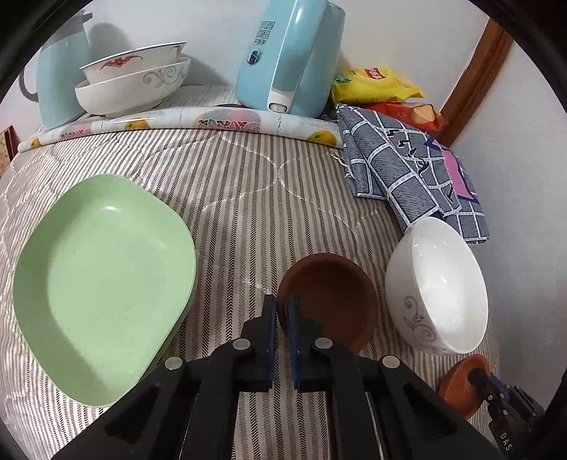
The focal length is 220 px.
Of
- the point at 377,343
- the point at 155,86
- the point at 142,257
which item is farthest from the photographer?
the point at 155,86

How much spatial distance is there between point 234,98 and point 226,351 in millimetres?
372

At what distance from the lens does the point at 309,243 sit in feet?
0.615

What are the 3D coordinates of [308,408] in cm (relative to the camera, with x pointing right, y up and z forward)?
(2.0, -11.3, 11.9)

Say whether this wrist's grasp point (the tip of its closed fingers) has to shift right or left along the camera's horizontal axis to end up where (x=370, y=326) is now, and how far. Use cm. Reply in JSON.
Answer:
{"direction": "right", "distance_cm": 6.0}

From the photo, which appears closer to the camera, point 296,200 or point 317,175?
point 296,200

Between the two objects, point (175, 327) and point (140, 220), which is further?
point (140, 220)

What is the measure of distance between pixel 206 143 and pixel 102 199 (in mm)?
138

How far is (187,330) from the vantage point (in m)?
0.129

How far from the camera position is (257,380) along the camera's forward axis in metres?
0.065

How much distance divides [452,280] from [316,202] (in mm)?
165

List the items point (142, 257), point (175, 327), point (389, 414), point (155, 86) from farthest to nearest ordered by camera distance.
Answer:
point (155, 86), point (142, 257), point (175, 327), point (389, 414)

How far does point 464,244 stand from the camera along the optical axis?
0.529 ft

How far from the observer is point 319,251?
0.185 meters

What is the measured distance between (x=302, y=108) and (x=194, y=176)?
180 mm

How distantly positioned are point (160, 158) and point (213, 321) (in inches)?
7.12

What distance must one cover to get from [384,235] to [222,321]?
0.181 m

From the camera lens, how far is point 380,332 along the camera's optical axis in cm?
16.0

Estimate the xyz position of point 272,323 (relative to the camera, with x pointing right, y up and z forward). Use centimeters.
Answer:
(-0.4, -3.6, 9.6)

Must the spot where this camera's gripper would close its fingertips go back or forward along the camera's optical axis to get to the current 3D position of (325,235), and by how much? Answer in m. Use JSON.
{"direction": "forward", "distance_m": 0.066}

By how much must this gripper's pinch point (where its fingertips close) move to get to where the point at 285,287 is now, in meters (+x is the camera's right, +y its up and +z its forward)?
(0.004, 0.010, 0.000)

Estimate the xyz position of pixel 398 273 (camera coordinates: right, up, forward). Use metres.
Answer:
(0.084, -0.020, 0.139)

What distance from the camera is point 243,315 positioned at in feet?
0.476

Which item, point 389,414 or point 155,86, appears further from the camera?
point 155,86

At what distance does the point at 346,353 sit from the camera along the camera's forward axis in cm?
7.1

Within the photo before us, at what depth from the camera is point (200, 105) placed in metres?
0.270

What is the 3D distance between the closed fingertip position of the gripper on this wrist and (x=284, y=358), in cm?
4.3
